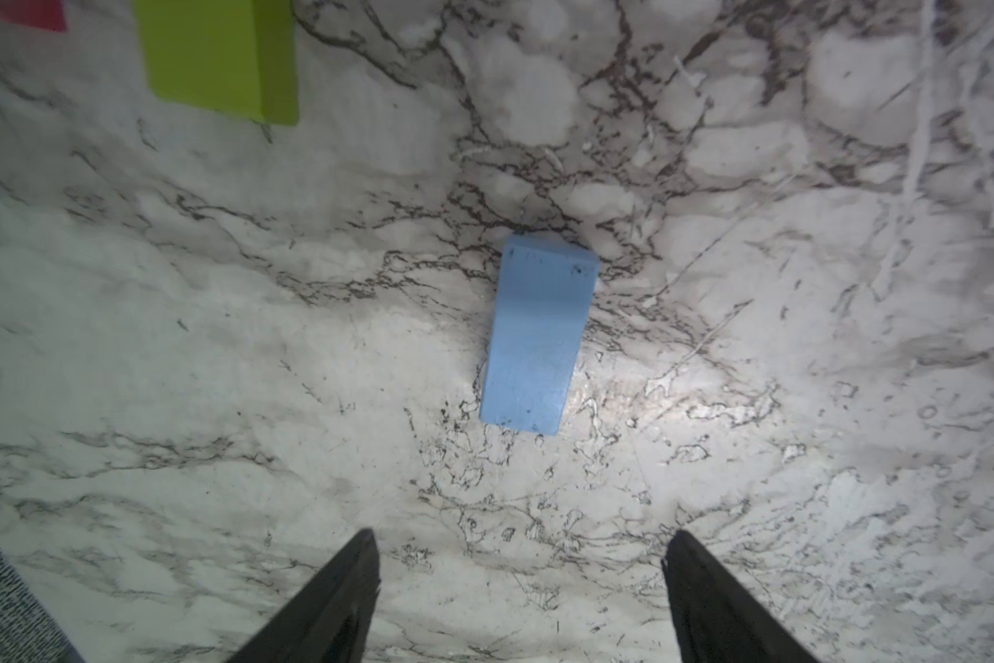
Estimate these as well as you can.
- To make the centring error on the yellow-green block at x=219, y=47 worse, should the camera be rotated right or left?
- right
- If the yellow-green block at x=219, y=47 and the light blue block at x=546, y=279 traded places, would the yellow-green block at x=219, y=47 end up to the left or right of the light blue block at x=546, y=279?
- right
